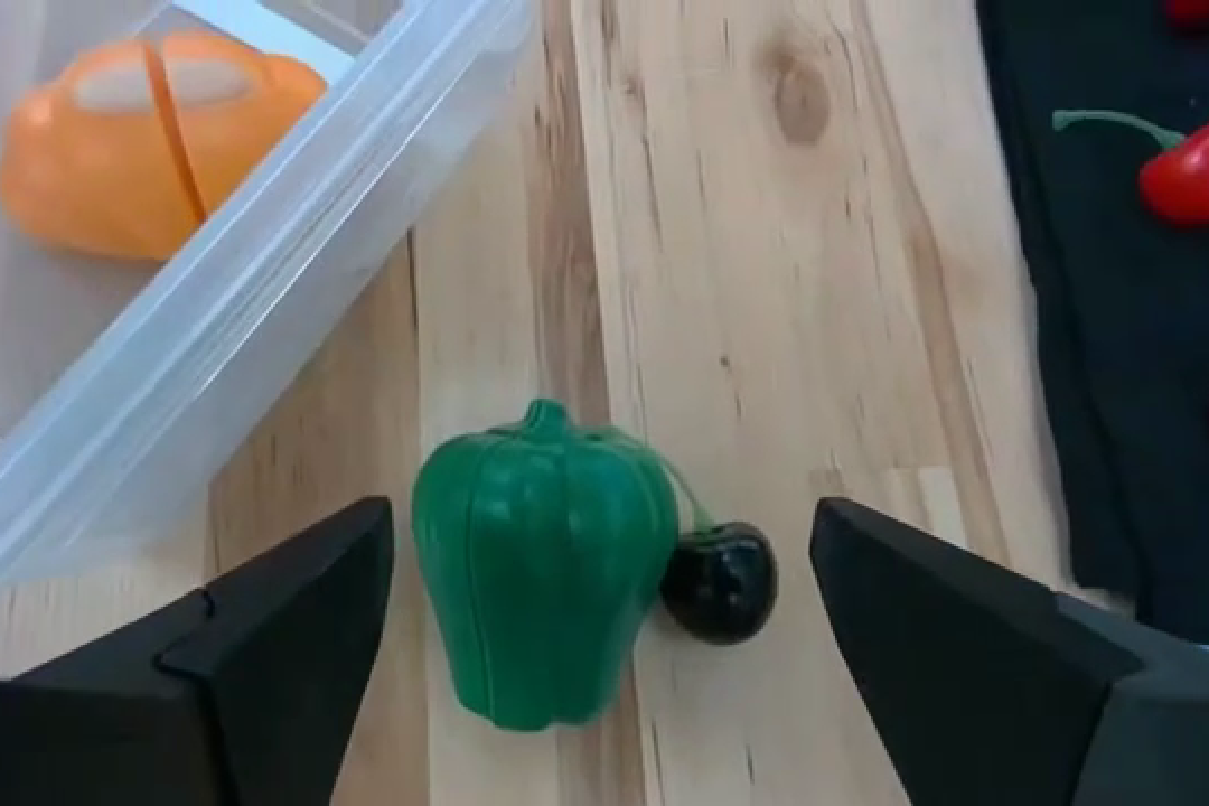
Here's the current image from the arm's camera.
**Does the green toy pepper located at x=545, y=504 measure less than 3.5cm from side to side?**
nope

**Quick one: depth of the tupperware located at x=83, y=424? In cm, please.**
approx. 8.4cm

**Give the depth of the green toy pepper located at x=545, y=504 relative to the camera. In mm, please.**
approx. 120mm

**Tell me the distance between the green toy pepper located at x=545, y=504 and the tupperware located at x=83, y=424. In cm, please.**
approx. 6.6cm

